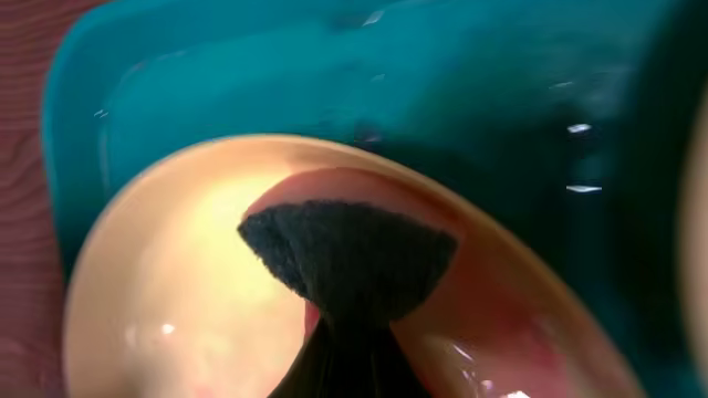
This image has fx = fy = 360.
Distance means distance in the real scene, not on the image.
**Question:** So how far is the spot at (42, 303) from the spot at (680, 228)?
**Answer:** 281 mm

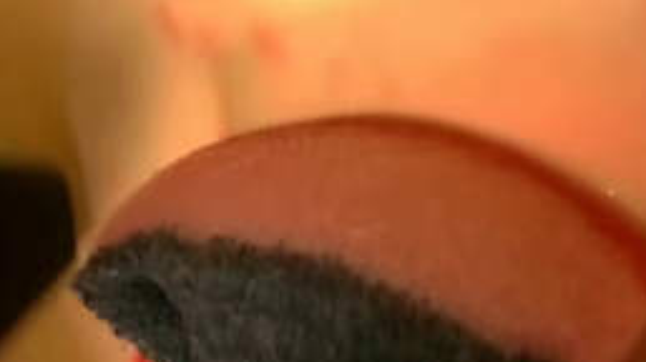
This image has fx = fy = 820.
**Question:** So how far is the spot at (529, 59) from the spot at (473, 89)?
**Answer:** 7 mm

